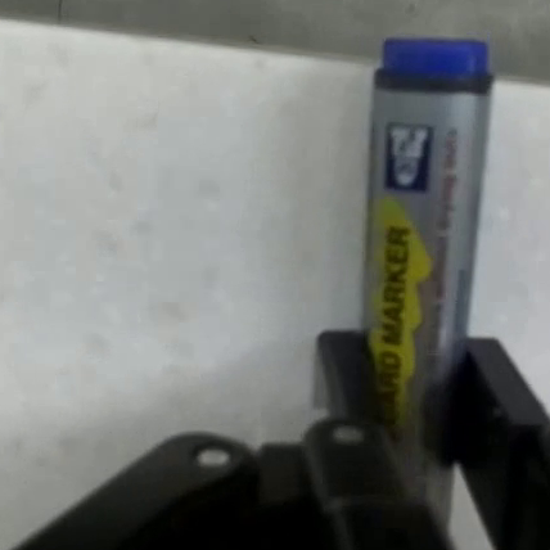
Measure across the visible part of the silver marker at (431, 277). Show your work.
Physical size ≈ 1.7 cm
Edges: (366, 272), (471, 281)
Apparent size = √((471 − 366)² + (281 − 272)²) = 105 px
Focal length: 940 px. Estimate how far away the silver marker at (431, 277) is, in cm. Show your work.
Distance from the camera = focal length × physical size / apparent size = 940 × 1.7 / 105 = 15.2 cm
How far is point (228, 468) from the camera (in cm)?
11.7
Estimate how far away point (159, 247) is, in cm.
16.8
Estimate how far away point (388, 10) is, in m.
1.017
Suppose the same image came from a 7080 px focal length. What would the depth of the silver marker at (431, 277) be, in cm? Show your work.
Distance from the camera = focal length × physical size / apparent size = 7080 × 1.7 / 105 = 114.6 cm
